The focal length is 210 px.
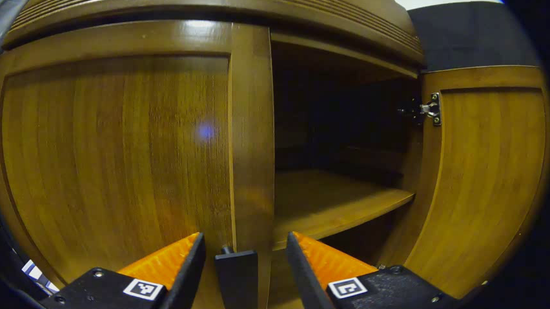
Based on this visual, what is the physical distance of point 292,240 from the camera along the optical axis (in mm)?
139

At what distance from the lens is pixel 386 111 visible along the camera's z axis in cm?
31.6

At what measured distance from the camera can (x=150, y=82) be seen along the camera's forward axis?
10.7cm

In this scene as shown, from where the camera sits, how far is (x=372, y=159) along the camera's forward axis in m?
0.361

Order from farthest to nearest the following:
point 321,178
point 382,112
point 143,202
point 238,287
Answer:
1. point 321,178
2. point 382,112
3. point 238,287
4. point 143,202

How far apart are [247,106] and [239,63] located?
3.5 centimetres

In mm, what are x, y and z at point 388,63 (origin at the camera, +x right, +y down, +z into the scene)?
(141, -117, 197)

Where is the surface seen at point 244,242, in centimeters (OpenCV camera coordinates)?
(-2.2, 8.2, 15.4)

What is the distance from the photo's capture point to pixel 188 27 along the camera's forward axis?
0.104 metres

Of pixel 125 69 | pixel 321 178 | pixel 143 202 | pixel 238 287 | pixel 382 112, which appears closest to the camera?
pixel 125 69

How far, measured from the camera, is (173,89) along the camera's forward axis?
114mm

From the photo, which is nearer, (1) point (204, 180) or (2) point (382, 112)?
(1) point (204, 180)

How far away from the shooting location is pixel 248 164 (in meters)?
0.144

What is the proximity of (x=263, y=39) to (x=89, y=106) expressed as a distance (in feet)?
0.443

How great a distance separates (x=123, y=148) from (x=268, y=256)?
15.5 cm

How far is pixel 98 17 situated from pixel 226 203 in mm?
188

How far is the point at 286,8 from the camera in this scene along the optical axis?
12.3 cm

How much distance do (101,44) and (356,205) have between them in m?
0.339

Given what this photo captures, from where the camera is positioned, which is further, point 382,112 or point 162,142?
point 382,112

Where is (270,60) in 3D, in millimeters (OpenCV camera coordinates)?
(-1, -78, 136)

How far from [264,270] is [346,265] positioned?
0.330 ft

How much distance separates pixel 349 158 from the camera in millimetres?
415
